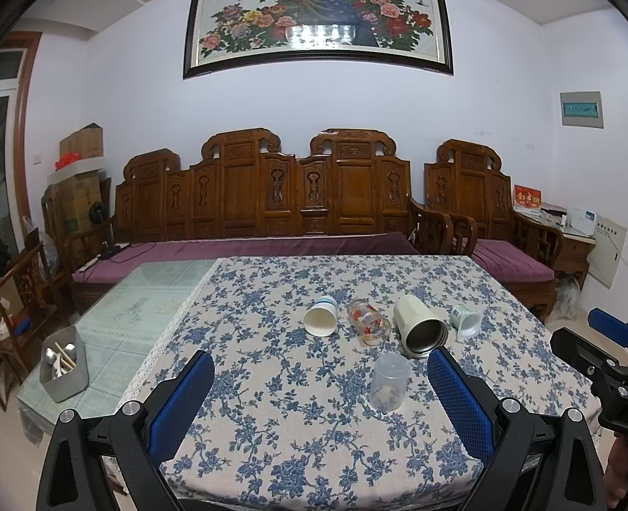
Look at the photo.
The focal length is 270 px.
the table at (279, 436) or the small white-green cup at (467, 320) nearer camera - The table
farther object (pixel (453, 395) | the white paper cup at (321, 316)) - The white paper cup at (321, 316)
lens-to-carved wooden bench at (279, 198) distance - 159.3 cm
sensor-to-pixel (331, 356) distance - 48.9 cm
